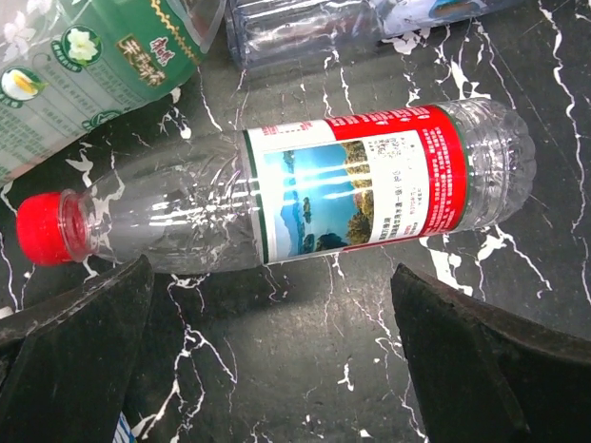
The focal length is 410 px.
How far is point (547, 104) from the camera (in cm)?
24.3
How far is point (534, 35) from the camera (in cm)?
24.2
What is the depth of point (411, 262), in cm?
23.7
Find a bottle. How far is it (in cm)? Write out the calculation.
Location: (323, 186)
Endpoints: (266, 128), (286, 259)
Size in the image = √((286 - 266)² + (259 - 128)²) = 133 px
Physical size ≈ 5.7 cm
Depth = focal length · physical size / size in the image = 410 · 5.7 / 133 = 17.6 cm
